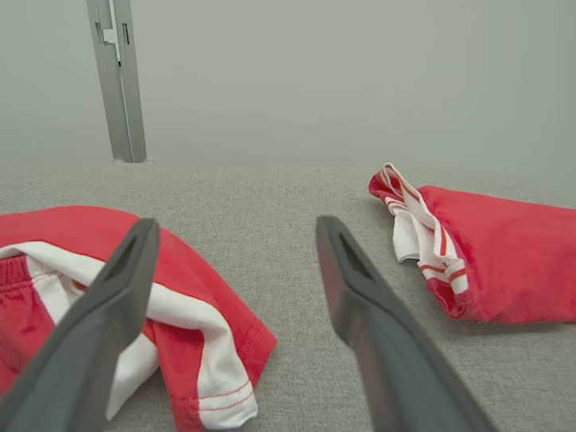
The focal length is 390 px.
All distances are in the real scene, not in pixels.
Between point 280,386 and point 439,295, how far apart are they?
4.53 inches

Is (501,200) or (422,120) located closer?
(501,200)

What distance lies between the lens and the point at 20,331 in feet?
0.569

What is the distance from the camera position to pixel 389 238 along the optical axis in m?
0.354

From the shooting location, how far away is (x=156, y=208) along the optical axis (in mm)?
359

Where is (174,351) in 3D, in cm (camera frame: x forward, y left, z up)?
(19.4, 5.7, -6.9)

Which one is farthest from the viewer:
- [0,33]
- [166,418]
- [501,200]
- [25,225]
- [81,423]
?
[0,33]

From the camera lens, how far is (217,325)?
7.72 inches

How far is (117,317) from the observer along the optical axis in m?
0.077

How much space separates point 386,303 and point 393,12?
711 mm

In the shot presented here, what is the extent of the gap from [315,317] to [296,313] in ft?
0.041

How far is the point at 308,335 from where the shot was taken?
0.255 metres

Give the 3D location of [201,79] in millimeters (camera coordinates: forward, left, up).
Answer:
(701, 159, 251)

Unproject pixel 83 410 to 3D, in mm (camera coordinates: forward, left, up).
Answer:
(59, 32, -31)

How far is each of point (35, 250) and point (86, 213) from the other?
0.074 m

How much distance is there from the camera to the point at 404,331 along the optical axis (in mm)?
76

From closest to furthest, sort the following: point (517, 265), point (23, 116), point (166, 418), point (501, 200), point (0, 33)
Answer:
point (166, 418) → point (517, 265) → point (501, 200) → point (0, 33) → point (23, 116)

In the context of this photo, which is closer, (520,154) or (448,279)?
(448,279)

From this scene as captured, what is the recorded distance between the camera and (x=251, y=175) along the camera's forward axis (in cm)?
44.6

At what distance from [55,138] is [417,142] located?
28.51 inches

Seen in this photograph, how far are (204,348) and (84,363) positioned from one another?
142 mm

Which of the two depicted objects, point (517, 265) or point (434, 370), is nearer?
point (434, 370)

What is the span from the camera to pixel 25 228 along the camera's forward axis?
220mm
